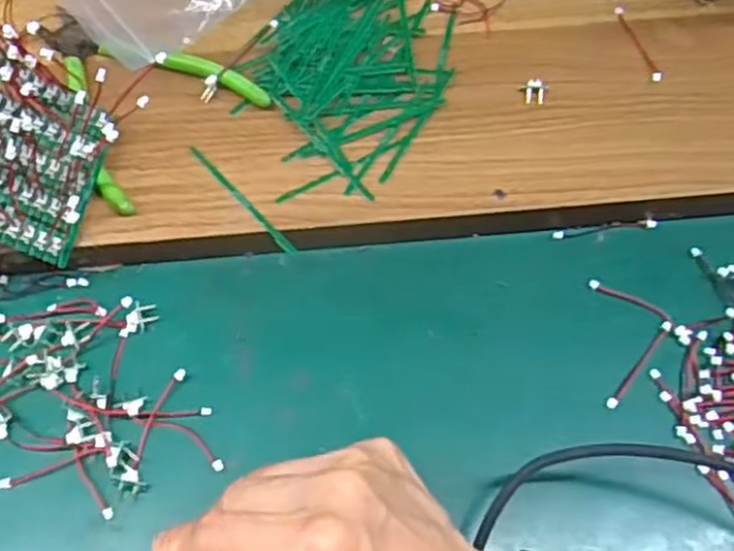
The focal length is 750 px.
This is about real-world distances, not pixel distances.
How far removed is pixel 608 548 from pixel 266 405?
0.174 m

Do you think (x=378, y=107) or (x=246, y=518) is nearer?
(x=246, y=518)

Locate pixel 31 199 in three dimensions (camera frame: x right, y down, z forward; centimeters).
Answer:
(-16.5, -3.7, 35.6)

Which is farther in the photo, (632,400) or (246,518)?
(632,400)

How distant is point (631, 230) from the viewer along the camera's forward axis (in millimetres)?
425

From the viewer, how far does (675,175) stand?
411 millimetres

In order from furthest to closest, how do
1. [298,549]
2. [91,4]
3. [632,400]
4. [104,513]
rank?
1. [91,4]
2. [632,400]
3. [104,513]
4. [298,549]

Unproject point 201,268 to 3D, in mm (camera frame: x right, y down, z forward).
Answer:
(-89, -4, 398)

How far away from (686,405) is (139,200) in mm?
296

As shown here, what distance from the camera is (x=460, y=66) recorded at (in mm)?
435

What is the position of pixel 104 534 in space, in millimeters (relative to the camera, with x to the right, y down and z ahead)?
(-121, 119, 344)

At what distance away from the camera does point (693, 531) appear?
0.366m

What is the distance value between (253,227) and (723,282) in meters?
0.251

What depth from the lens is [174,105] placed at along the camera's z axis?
41.1 cm

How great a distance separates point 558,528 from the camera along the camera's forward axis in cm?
36.2

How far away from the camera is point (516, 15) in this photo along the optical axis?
45.3 cm

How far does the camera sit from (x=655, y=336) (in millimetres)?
401

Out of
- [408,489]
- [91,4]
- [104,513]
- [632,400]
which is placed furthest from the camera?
[91,4]

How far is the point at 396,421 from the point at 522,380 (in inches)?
2.67

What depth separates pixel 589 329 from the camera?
0.401m

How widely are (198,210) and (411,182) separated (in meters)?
0.114

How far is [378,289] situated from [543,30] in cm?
18.9
